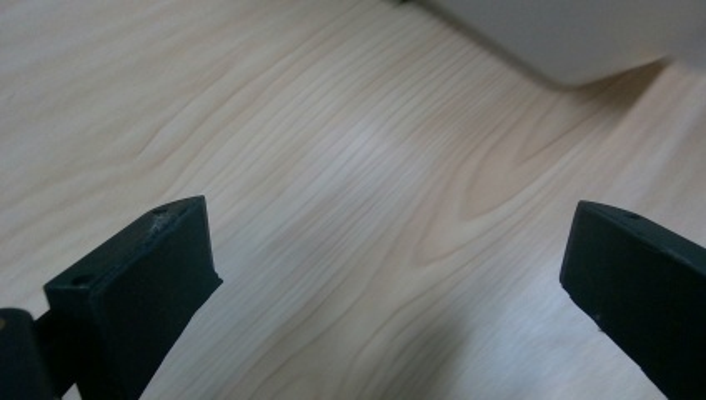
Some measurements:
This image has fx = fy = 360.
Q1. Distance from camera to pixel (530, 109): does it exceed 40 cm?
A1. No

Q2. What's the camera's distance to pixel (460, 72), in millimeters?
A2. 185 mm from the camera.

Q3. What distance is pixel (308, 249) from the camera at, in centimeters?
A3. Around 14.0 cm.

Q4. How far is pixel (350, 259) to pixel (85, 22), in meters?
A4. Best guess: 0.197 m.

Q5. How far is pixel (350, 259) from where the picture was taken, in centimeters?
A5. Somewhere near 13.8 cm.

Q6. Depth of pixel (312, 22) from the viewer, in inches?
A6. Depth: 7.9 in.

